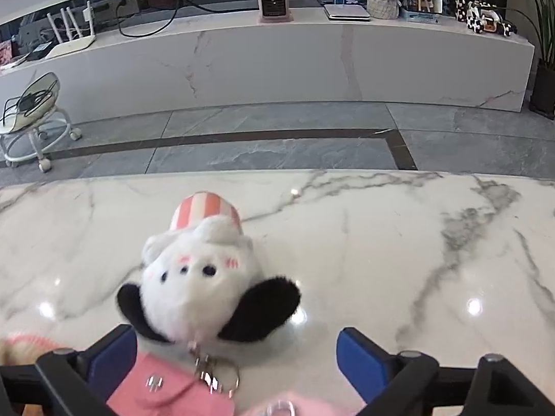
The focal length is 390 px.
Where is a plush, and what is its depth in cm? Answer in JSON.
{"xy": [203, 288], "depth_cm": 20.9}
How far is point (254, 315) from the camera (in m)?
0.213
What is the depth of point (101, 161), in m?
1.220
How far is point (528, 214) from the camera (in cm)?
29.8
